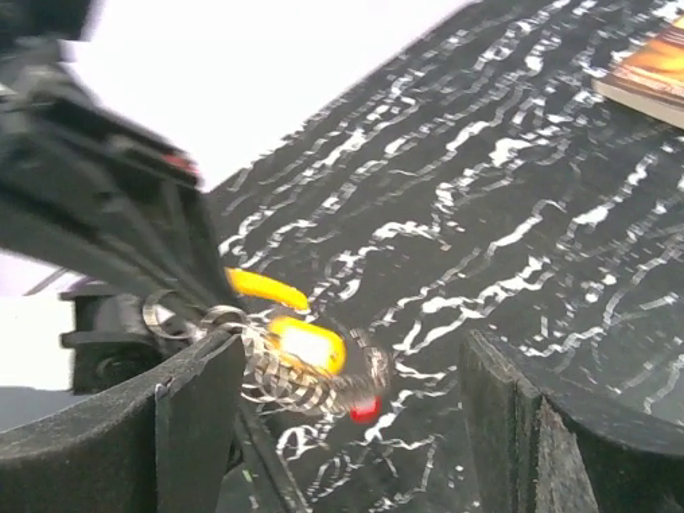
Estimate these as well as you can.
Query: How far does point (240, 170) lie from the point of view of this shot? [mm] Reply in plain English.
Result: Maybe 705 mm.
Query: Checking: how far is the yellow key at pixel (307, 344) from my camera right now? [mm] Reply in plain English.
Result: Its depth is about 248 mm.
Query: Point (81, 506) or point (412, 395), farther from camera? Reply in plain English.
Result: I'd go with point (412, 395).
Query: Guess how far point (69, 353) is from the lens. [mm] Reply in plain English.
Result: It's roughly 387 mm from the lens.
Query: For point (143, 419) and point (428, 150), which is farther from the camera? Reply in plain English.
Result: That's point (428, 150).
Query: Is it more than 200 mm from the camera to point (590, 98)? Yes or no?
Result: Yes.
